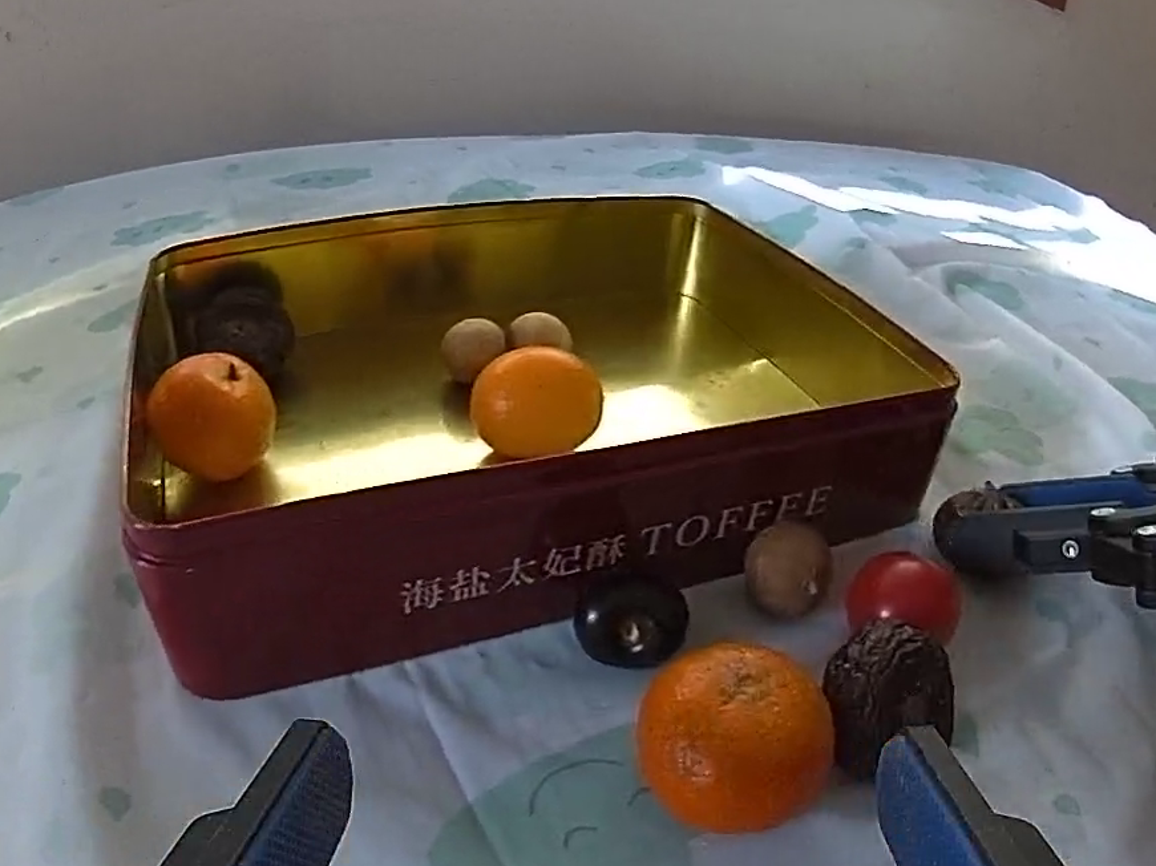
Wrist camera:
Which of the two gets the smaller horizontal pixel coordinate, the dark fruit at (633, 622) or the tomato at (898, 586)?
The dark fruit
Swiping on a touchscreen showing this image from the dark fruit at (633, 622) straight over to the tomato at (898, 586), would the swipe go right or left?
Right
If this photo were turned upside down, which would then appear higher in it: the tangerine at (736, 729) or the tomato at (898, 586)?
The tangerine
